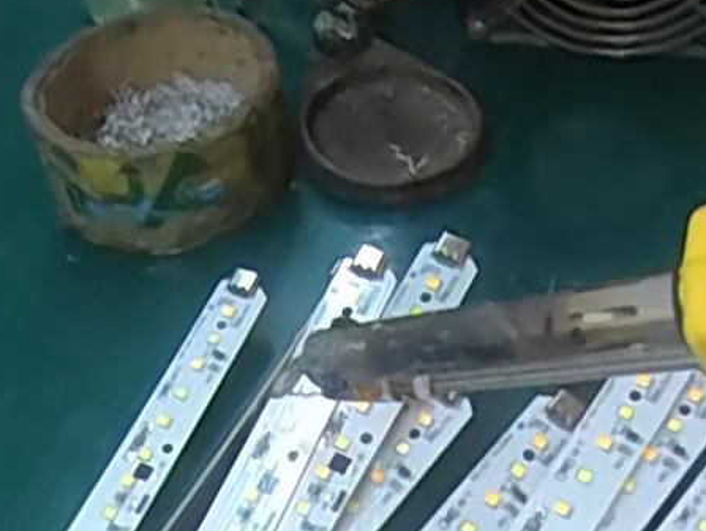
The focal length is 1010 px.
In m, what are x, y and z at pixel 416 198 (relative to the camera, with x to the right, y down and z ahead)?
(0.022, -0.024, 0.357)

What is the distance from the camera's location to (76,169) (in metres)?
0.335

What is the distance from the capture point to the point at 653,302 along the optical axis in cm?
17.8

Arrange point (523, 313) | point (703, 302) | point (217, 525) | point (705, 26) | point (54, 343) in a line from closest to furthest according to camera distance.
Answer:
point (703, 302)
point (523, 313)
point (217, 525)
point (54, 343)
point (705, 26)

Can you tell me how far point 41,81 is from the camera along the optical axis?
0.356m

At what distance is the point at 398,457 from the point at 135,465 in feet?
0.255

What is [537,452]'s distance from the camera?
0.261 m

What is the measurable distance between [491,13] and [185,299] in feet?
0.549

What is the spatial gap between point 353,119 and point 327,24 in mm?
39

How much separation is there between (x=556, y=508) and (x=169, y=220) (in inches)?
6.56

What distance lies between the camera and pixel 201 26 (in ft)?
1.234

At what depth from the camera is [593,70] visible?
1.331 ft

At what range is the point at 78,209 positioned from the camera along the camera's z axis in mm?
351

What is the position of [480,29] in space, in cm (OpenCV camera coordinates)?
(5.1, -9.5, 40.6)

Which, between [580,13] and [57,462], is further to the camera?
[580,13]

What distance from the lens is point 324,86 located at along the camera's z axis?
393mm

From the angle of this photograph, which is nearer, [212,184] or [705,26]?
[212,184]

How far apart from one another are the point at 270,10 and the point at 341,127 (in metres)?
0.096

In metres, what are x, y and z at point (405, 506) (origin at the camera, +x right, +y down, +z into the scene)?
(0.013, 0.062, 0.260)

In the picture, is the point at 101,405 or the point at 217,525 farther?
the point at 101,405

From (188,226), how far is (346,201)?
0.184 feet

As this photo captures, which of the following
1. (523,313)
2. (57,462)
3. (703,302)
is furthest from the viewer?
(57,462)

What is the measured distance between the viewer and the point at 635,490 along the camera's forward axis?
0.248m
